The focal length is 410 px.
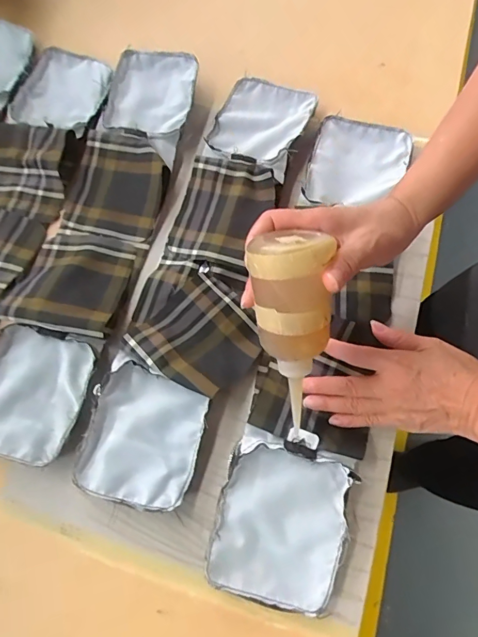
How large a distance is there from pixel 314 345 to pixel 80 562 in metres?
0.307

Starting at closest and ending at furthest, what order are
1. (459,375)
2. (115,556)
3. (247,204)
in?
1. (459,375)
2. (115,556)
3. (247,204)

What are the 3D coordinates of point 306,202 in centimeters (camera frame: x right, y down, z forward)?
(7.9, -13.5, 47.7)

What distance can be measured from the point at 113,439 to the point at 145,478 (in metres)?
0.050

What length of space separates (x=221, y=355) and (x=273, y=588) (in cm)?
21.8

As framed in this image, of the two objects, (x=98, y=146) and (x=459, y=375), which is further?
(x=98, y=146)

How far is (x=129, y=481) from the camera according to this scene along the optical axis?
0.391 metres

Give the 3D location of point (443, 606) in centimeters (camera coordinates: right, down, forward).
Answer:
(49.9, 70.4, 99.9)

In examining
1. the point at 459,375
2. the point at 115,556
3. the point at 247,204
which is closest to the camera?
the point at 459,375

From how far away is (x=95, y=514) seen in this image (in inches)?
15.72

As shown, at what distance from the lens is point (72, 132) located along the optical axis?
1.662 feet

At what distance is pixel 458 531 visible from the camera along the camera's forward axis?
108.7 cm

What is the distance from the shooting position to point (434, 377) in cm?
35.9

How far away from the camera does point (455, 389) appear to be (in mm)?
351

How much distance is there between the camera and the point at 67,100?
0.545 meters

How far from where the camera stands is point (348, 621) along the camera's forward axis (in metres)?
0.360

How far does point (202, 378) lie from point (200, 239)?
0.166 meters

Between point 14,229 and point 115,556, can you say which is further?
point 14,229

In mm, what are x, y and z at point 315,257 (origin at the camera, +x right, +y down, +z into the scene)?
(52, -42, 281)

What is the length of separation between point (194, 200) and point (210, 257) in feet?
0.283

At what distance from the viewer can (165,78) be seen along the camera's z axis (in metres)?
0.536
